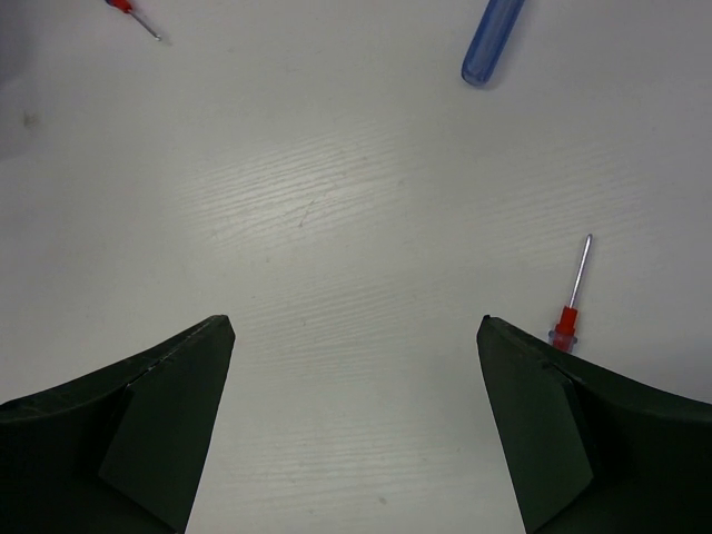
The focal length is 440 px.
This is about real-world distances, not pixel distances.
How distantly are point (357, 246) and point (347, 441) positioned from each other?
0.132 m

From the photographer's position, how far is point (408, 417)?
0.286 meters

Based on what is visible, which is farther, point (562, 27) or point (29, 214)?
point (29, 214)

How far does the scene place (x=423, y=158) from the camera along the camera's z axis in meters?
0.280

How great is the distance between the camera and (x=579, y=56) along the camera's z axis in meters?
0.254

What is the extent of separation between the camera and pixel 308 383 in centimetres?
30.5

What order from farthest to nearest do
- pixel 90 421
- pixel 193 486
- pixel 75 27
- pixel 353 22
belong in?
1. pixel 75 27
2. pixel 353 22
3. pixel 193 486
4. pixel 90 421

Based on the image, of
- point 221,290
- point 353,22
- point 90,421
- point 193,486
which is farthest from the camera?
point 221,290

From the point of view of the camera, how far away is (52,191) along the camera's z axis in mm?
367

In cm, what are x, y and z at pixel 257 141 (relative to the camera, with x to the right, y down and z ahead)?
(-6.8, -8.8, 31.3)

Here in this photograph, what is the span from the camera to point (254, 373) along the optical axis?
1.039 feet

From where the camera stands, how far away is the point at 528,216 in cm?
26.3

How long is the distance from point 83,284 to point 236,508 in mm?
217

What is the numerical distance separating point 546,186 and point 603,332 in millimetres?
91

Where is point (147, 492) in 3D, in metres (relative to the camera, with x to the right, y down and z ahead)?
(-0.043, 0.048, 0.091)

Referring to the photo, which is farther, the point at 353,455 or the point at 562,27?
the point at 353,455

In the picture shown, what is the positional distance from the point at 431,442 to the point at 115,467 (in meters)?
0.237

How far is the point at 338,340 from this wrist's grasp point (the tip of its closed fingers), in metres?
0.153

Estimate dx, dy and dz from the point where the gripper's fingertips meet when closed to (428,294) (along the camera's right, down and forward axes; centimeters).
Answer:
(4.9, -0.2, 13.2)

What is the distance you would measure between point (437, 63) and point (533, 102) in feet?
0.211

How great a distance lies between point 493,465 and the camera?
271 millimetres

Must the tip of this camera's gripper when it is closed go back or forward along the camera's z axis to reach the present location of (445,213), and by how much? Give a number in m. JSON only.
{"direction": "forward", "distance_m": 0.128}

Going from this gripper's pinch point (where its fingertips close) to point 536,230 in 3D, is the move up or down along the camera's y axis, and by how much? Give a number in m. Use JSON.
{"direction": "up", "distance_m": 0.041}

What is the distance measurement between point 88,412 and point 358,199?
0.236 metres

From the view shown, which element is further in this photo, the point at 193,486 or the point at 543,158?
the point at 543,158

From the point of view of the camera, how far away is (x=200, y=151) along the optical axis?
0.326 meters

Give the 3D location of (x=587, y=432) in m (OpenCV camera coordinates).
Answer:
(0.042, 0.030, 0.077)
